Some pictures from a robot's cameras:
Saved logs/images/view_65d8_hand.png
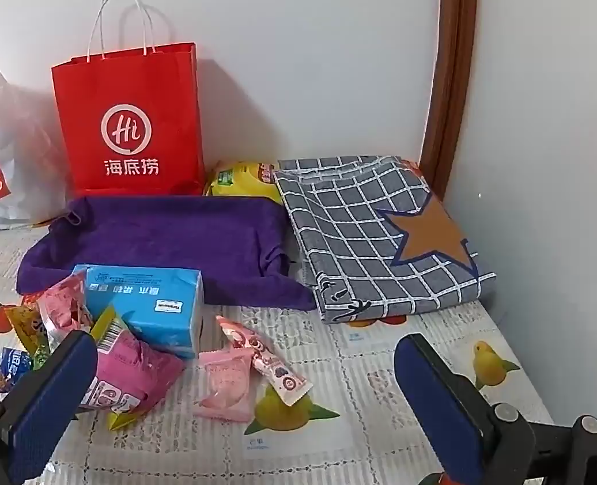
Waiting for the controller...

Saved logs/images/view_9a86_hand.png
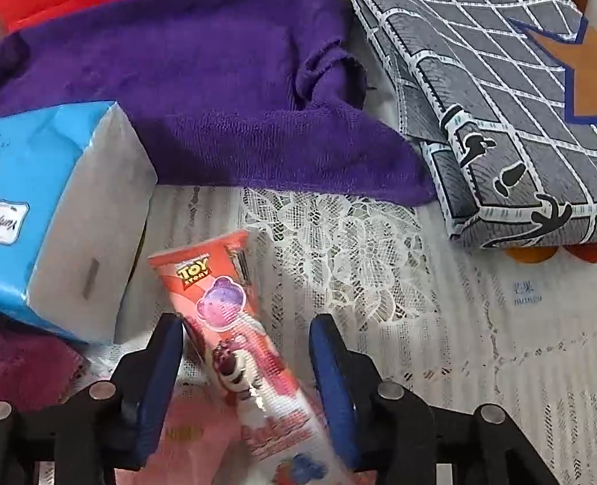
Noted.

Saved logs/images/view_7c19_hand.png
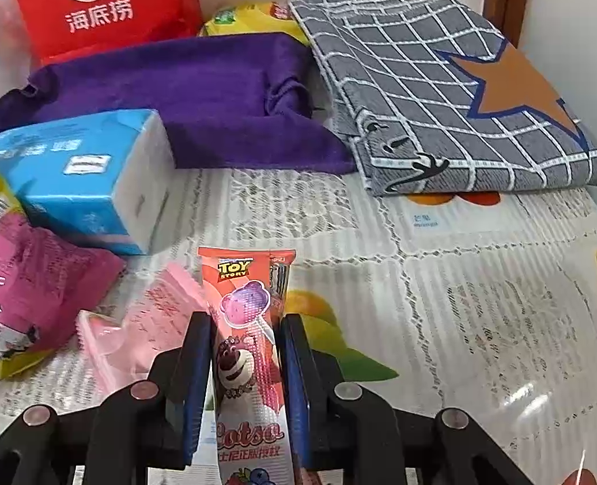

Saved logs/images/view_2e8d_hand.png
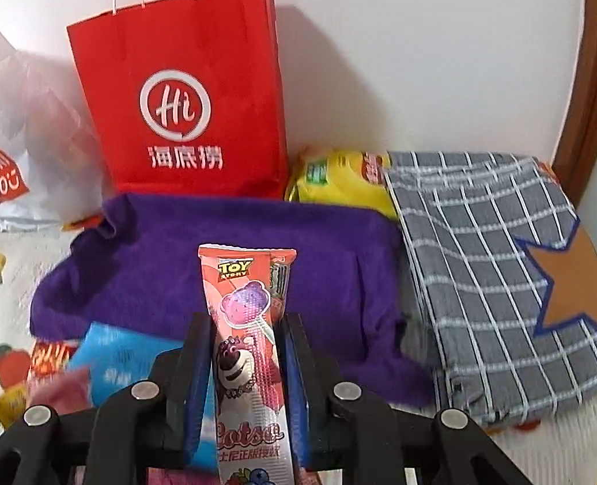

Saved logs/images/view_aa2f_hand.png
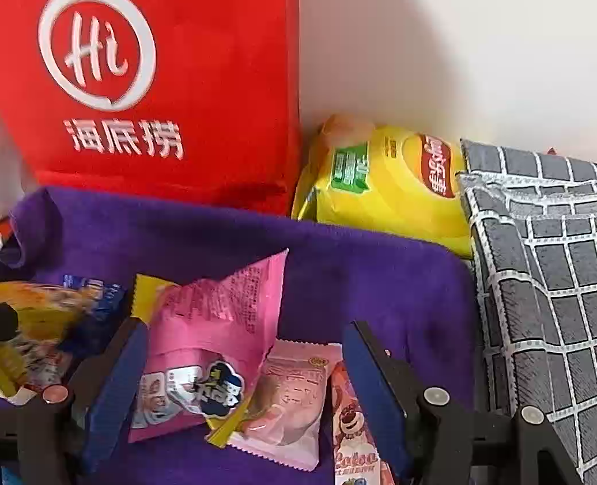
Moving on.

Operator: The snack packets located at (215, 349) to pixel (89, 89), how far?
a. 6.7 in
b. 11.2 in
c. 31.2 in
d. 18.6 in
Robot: a
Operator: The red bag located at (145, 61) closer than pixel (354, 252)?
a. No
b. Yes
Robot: b
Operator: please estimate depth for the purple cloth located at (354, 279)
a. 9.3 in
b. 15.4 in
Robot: a
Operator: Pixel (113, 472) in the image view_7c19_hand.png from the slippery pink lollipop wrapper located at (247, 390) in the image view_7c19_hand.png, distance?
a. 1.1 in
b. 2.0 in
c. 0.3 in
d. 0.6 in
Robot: b
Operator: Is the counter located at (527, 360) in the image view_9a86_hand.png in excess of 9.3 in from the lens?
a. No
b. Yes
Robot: a
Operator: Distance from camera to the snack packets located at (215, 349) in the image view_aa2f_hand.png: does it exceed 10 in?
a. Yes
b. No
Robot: b
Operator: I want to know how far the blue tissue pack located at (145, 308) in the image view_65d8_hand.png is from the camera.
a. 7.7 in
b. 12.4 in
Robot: b
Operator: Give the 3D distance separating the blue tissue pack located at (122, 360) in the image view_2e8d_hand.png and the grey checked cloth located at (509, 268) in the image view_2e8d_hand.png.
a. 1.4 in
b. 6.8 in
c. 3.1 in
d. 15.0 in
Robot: d
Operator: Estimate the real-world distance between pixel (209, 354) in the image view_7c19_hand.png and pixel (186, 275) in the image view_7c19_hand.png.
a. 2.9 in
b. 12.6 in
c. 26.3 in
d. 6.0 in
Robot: a
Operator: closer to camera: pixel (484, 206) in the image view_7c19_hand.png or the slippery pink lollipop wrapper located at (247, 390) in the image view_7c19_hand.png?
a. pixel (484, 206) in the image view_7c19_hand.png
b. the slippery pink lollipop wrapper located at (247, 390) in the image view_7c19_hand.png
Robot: b
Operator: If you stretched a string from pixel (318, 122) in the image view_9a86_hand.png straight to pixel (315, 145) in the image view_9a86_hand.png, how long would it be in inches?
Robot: 0.4 in
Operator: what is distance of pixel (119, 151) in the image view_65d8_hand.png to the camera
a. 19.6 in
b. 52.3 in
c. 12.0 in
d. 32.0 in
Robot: a
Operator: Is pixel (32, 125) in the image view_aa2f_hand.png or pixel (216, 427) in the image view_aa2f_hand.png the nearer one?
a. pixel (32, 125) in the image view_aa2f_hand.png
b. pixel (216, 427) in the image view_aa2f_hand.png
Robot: b
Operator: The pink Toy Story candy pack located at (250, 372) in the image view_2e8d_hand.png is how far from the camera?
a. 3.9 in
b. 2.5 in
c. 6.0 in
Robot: a
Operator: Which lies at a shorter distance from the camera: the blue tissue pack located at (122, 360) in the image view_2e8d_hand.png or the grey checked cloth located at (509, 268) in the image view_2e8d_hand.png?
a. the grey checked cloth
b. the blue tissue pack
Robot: b
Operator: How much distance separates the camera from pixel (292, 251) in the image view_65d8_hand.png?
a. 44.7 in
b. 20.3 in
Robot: b
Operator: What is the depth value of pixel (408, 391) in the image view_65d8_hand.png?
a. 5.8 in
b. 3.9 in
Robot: b
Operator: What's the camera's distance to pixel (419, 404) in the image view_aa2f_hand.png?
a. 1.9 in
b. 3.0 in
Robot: b
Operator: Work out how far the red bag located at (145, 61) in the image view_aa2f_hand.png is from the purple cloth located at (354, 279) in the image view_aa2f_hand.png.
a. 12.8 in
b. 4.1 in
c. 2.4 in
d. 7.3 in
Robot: d
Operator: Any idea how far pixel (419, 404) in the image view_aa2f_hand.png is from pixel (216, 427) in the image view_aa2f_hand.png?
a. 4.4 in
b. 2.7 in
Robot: a
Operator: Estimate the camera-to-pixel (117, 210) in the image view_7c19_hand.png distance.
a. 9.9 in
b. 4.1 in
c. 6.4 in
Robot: c
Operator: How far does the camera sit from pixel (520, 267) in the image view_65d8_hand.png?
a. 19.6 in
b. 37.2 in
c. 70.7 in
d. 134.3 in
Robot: a
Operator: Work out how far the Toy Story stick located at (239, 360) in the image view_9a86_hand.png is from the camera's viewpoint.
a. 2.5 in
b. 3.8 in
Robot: b
